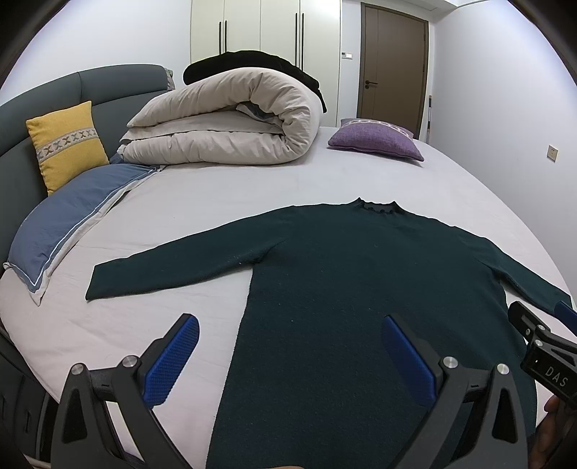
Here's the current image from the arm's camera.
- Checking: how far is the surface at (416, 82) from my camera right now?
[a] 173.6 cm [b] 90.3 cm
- [a] 173.6 cm
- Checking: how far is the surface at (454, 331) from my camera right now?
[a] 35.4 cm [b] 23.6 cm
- [b] 23.6 cm
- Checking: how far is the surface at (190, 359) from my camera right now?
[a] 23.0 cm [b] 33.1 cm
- [a] 23.0 cm
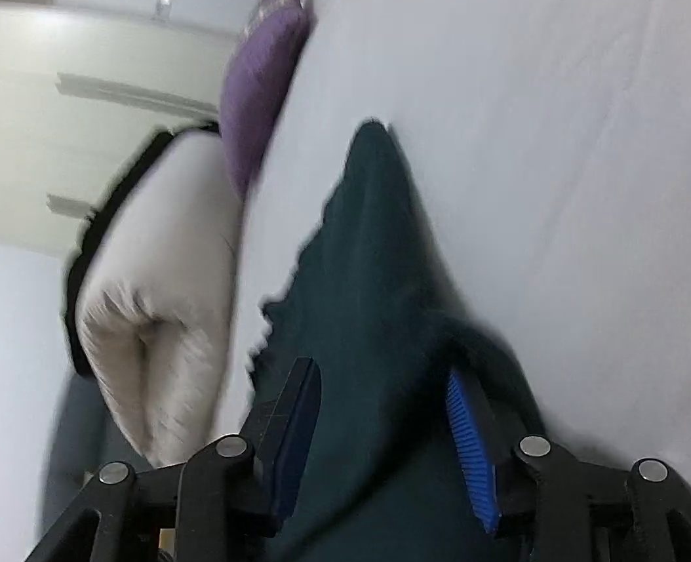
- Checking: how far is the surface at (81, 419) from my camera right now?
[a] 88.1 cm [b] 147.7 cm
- [b] 147.7 cm
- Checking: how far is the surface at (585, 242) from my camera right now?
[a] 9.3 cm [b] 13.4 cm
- [a] 9.3 cm
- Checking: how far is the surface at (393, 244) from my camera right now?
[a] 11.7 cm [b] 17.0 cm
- [b] 17.0 cm
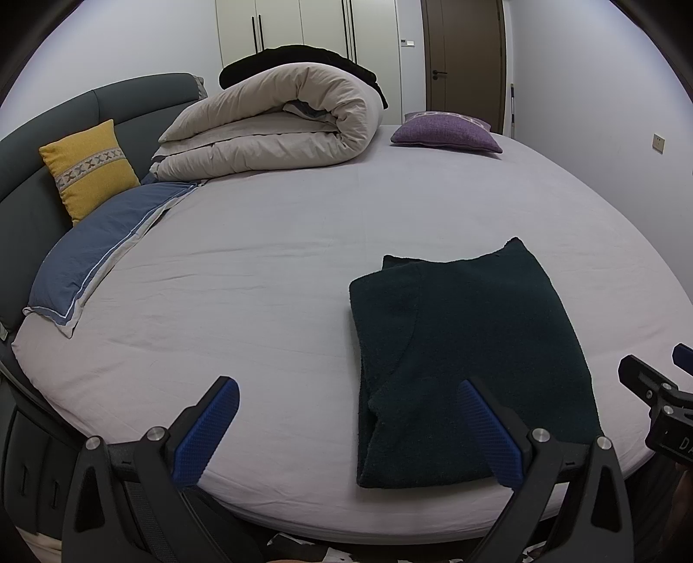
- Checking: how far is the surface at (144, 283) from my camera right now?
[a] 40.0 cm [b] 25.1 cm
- [a] 40.0 cm
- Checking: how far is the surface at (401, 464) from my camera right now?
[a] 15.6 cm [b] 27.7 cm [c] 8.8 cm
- [a] 15.6 cm
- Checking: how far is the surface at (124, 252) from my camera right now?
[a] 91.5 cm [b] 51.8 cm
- [b] 51.8 cm
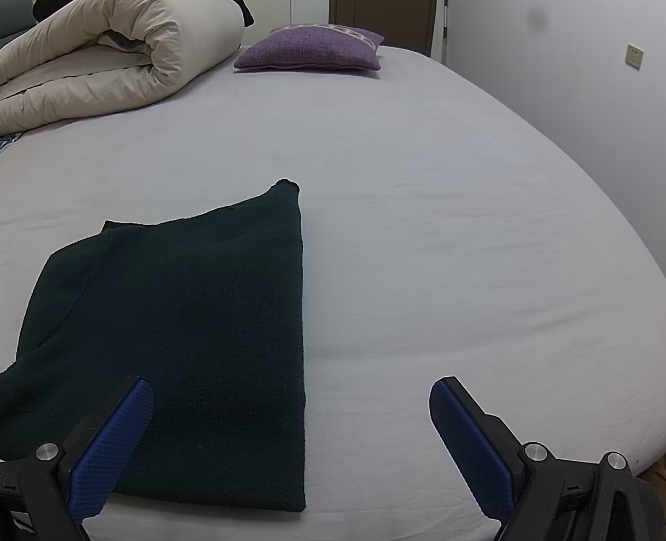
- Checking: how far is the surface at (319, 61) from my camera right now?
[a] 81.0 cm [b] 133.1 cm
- [a] 81.0 cm
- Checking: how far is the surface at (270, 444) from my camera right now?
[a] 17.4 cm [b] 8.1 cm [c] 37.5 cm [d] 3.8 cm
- [a] 17.4 cm
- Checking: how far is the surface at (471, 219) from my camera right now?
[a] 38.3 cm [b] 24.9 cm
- [a] 38.3 cm
